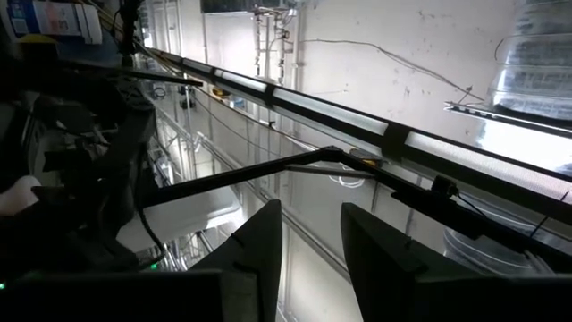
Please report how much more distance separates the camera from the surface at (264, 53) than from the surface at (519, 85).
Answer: Approximately 2.15 meters.
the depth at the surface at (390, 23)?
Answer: Approximately 2.27 meters.
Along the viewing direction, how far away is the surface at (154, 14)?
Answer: Approximately 5.64 meters.
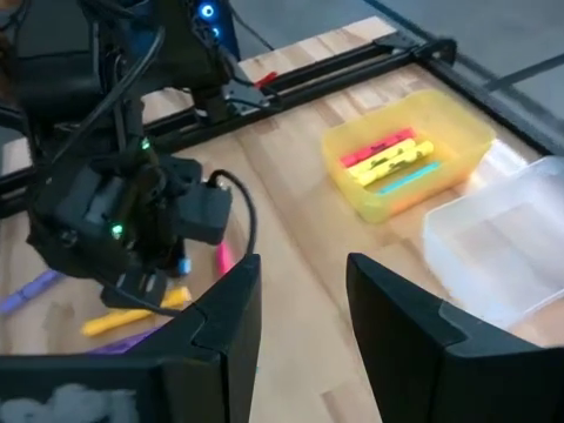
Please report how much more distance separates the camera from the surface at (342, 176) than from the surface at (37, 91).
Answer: Approximately 0.23 meters.
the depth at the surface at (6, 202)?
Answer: Approximately 0.55 meters.
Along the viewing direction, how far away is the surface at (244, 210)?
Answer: Approximately 0.52 meters.
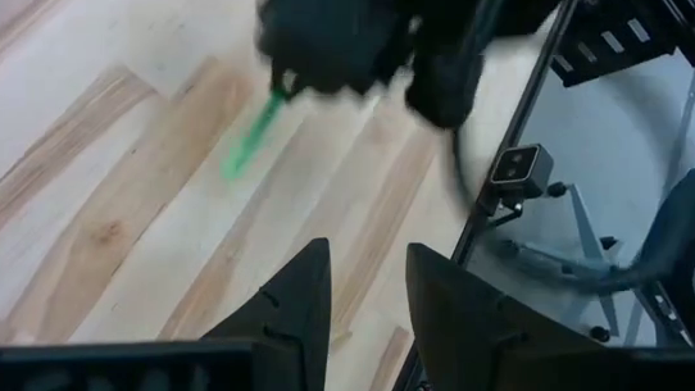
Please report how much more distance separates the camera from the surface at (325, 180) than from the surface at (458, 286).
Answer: Approximately 0.26 meters.
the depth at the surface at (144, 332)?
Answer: Approximately 0.27 meters.
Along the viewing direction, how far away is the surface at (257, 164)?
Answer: Approximately 0.31 meters.
